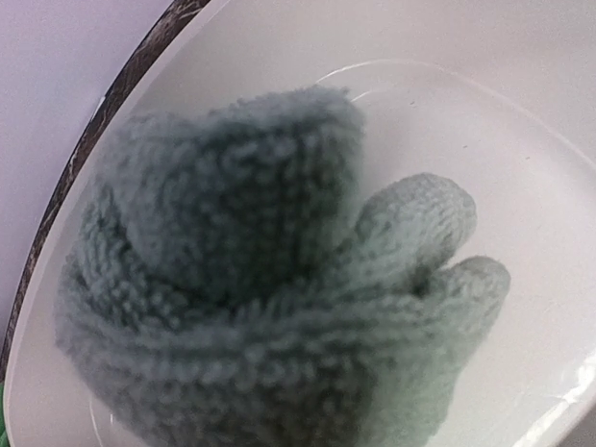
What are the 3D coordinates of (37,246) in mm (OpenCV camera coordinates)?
(-248, 21, 246)

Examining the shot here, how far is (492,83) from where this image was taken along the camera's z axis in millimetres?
128

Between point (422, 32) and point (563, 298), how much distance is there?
0.144 metres

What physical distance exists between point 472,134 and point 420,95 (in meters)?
0.030

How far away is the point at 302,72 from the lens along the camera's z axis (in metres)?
0.162

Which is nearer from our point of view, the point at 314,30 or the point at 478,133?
the point at 478,133

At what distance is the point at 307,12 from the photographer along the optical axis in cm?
16.7

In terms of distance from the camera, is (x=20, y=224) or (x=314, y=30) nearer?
(x=314, y=30)

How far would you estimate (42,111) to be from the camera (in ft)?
0.691

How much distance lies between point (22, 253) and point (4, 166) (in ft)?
0.359

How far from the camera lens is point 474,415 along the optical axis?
0.115 m

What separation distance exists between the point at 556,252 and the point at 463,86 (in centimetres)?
8.6

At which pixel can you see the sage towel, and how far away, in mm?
(257, 283), 56 mm

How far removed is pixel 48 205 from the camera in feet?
0.853

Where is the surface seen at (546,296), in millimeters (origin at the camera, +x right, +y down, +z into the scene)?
(108, 31, 112)

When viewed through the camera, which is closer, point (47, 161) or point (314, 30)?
point (314, 30)

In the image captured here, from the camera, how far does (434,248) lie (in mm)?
69

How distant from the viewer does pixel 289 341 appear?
5.2cm
